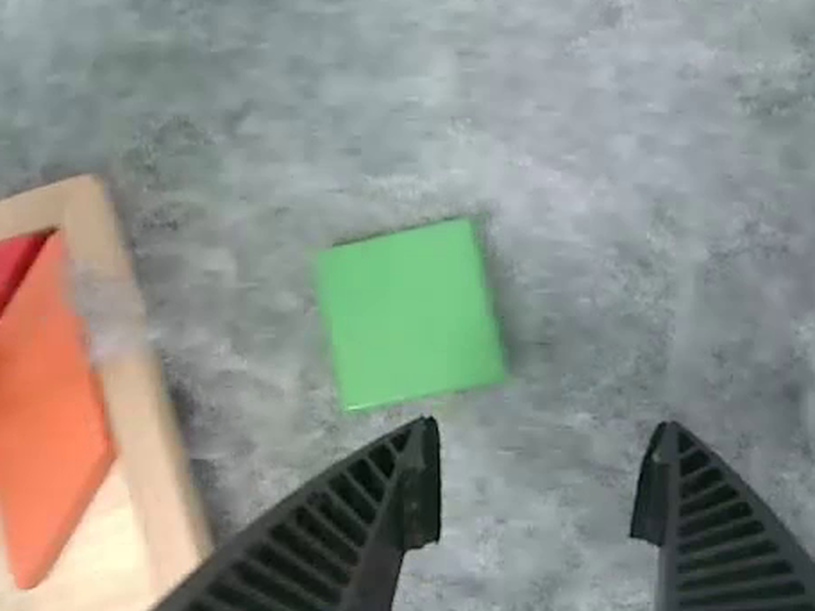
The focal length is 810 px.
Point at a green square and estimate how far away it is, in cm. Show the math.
Pixel: (410, 311)
Edges: (325, 332), (493, 296)
Size in the image = sqrt((493 - 325)^2 + (332 - 296)^2) = 172 px
True size: about 3.8 cm
Distance from the camera = focal length * true size / size in the image = 810 * 3.8 / 172 = 17.9 cm
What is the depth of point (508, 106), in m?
0.19
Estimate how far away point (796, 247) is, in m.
0.18
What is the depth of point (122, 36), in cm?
20.0
